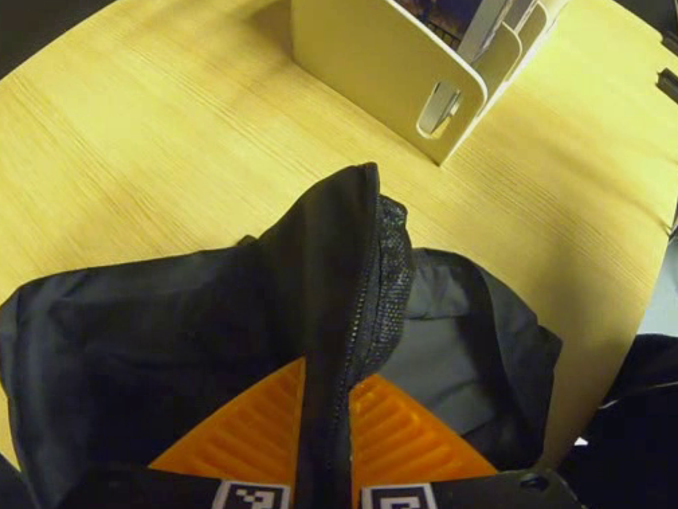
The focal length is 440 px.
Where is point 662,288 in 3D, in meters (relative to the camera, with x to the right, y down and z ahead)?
(1.196, 0.189, 1.263)

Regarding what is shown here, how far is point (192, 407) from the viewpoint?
27.5 centimetres

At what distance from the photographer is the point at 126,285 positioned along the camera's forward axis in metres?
0.296

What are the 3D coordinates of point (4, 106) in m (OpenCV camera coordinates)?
(-0.403, -0.186, 0.370)

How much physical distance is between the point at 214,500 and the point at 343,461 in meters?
0.035

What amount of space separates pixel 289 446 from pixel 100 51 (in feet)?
1.718

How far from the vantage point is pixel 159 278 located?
30.1 centimetres

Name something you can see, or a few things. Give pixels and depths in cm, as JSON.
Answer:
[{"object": "black schoolbag", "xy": [163, 353], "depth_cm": 28.4}]

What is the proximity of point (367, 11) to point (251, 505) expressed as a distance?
35.4 centimetres

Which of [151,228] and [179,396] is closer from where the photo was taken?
[179,396]

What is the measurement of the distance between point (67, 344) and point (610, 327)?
50.1cm

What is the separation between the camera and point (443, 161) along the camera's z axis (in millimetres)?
398

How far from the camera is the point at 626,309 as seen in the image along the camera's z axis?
1.283ft

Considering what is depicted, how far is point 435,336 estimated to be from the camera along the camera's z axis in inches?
12.47

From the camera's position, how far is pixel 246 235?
1.199 feet

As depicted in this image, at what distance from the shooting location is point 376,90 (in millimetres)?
376

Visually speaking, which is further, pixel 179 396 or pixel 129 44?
pixel 129 44

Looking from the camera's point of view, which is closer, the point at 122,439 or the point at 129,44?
the point at 122,439
